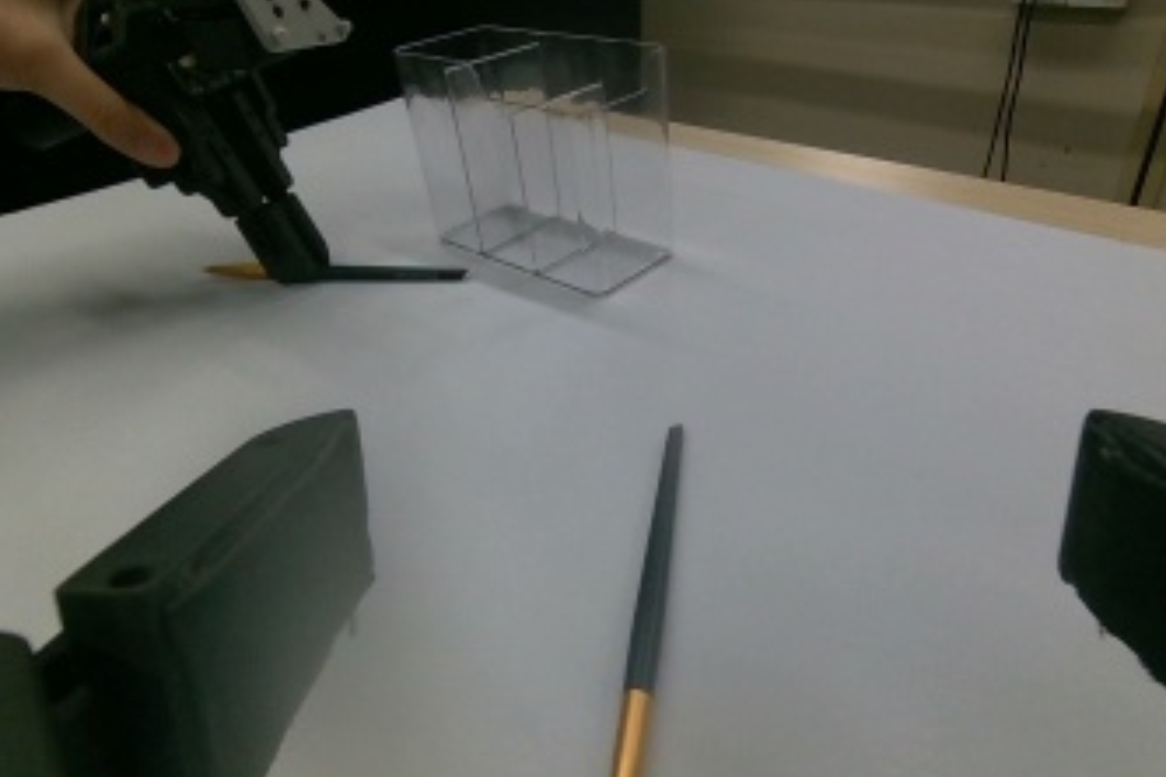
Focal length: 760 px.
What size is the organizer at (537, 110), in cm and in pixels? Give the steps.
True size ≈ 12.1 cm
Edge pixels: (530, 34), (539, 275)
Size in pixels = √((539 - 530)² + (275 - 34)²) = 241 px
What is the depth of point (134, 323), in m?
0.367
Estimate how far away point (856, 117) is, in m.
1.592
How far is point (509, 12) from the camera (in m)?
1.097
